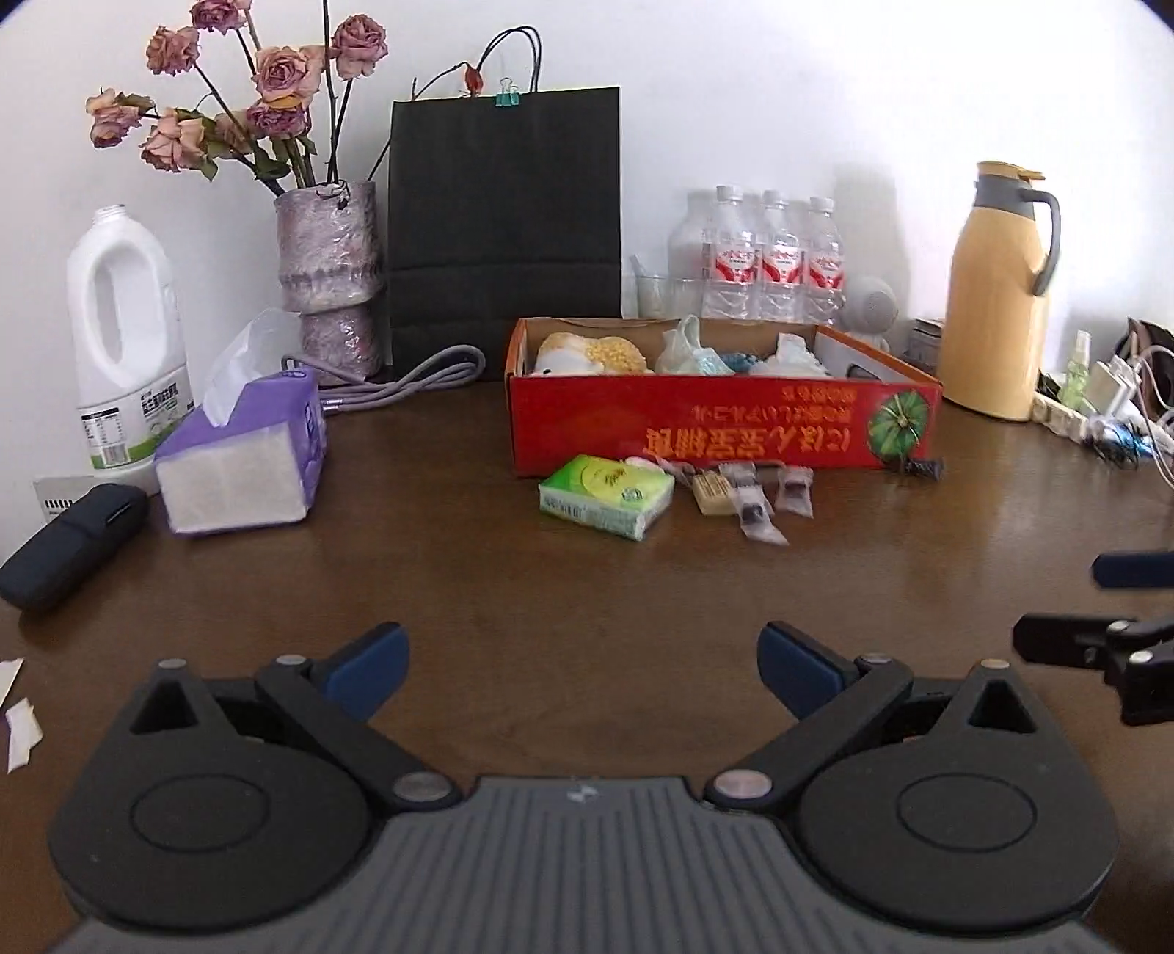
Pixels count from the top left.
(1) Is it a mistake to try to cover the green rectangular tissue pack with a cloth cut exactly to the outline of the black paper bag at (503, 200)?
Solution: no
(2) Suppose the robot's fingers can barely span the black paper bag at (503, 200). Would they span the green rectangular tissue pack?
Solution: yes
